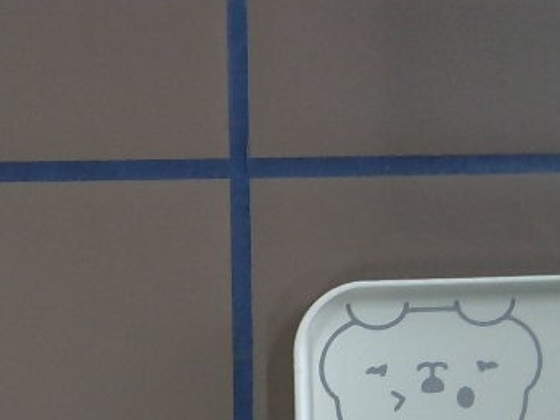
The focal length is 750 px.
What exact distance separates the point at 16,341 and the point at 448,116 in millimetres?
242

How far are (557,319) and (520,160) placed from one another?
8.3 cm

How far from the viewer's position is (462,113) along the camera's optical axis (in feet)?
1.301

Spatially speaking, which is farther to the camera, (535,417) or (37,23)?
(535,417)

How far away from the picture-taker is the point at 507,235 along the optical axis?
0.396m

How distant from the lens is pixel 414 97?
0.393m

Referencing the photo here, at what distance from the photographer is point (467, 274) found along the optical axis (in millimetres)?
391

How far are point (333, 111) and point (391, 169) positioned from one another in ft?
0.135

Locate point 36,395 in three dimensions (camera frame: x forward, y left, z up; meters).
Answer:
(0.347, 0.118, -0.090)

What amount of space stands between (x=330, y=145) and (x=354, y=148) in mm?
12

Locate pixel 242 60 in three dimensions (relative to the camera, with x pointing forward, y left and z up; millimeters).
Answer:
(378, 19, 74)

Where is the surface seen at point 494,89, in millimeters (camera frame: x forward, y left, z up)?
(401, -107, 60)

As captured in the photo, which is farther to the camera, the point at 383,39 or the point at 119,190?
the point at 383,39

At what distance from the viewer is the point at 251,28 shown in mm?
380

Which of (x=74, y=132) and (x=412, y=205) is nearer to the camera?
(x=74, y=132)

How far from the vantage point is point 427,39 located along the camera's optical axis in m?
0.396

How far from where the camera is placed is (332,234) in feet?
1.246

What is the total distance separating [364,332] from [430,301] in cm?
3.7

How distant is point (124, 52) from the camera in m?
0.367

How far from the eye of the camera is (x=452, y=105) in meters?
0.396

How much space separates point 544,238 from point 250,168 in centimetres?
15.5
